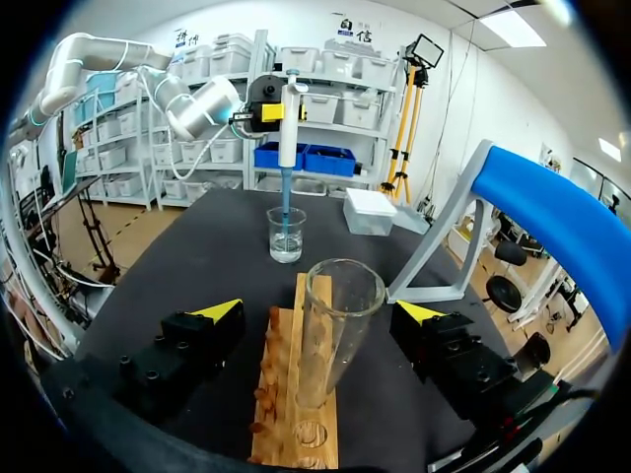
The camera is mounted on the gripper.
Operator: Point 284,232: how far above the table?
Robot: 66 millimeters
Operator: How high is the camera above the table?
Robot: 247 millimeters
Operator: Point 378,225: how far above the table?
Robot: 26 millimeters
